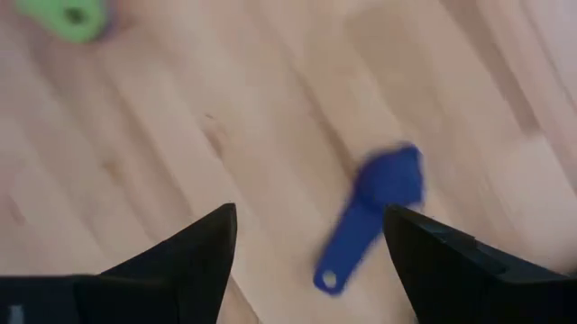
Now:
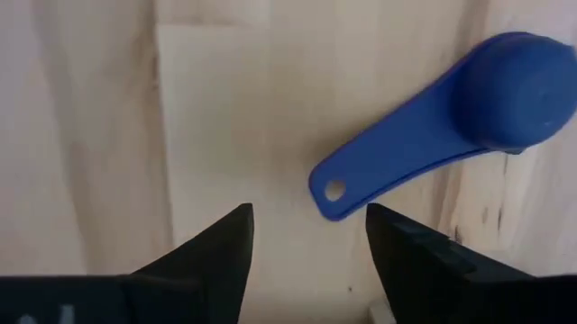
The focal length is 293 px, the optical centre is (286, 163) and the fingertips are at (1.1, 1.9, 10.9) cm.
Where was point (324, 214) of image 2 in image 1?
[329, 294]
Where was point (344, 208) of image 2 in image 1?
[340, 286]
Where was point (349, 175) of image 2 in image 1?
[335, 264]
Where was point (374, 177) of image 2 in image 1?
[348, 260]
